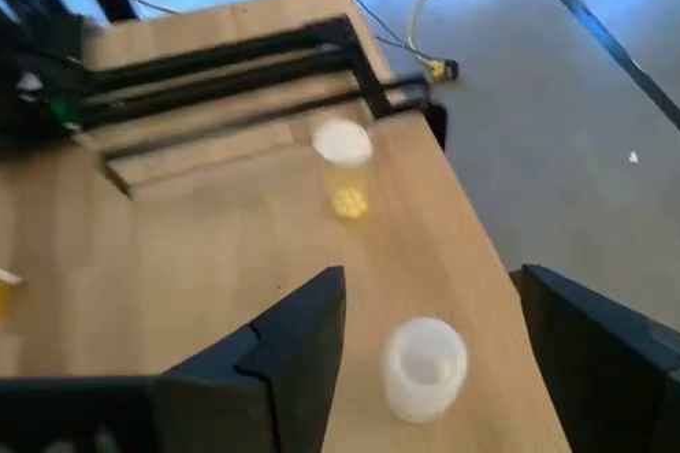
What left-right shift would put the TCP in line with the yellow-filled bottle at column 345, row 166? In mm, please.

37 mm left

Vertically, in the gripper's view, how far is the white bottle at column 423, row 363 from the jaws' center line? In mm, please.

58 mm down

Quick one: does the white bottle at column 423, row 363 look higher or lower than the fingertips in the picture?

Lower

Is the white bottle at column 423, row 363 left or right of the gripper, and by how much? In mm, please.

1 mm left

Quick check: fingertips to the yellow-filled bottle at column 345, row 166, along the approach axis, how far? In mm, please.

Approximately 116 mm

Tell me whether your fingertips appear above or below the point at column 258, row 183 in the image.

Below

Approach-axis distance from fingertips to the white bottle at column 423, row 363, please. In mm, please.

Approximately 40 mm

